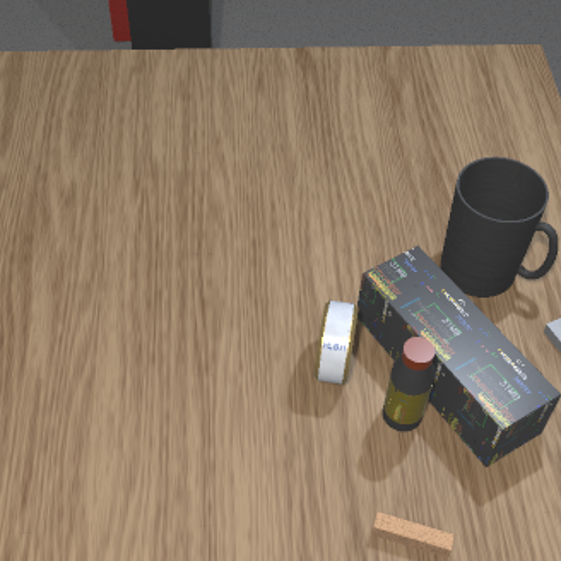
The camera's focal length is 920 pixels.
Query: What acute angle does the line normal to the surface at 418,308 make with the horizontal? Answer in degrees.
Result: 90°
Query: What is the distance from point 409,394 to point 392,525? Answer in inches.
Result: 5 in
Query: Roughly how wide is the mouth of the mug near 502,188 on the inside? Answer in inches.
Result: 4 in
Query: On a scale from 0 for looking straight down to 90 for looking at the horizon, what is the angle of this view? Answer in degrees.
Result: 39°
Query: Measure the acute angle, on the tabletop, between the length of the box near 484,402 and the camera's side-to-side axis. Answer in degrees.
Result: 57°
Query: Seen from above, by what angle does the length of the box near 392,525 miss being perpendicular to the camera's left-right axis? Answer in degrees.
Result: 75°
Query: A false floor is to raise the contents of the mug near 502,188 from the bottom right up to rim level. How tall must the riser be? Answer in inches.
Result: 5 in
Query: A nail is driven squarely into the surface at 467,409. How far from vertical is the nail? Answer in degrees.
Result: 90°
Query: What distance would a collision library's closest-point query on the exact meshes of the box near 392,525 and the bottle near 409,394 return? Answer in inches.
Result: 4 in
